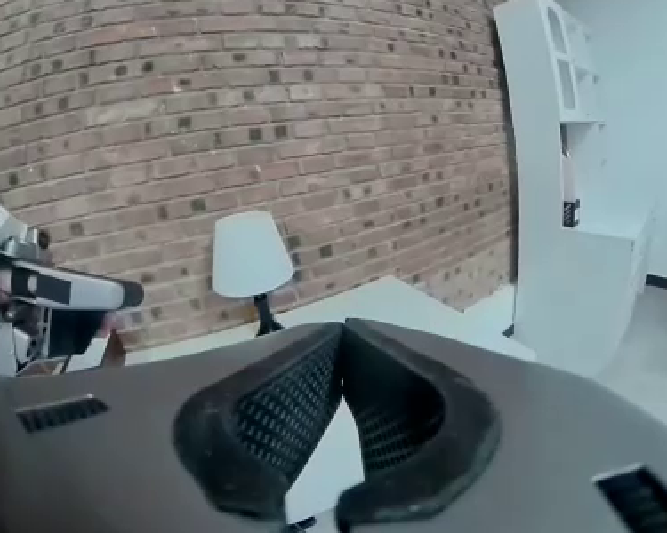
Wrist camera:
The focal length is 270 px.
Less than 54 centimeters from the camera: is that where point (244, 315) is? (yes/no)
no
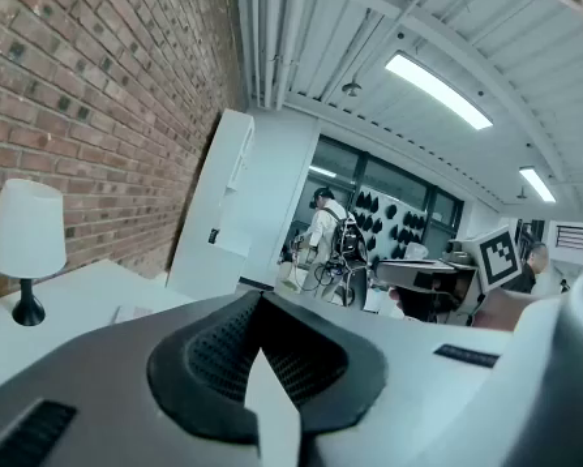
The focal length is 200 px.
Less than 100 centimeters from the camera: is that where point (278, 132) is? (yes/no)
no
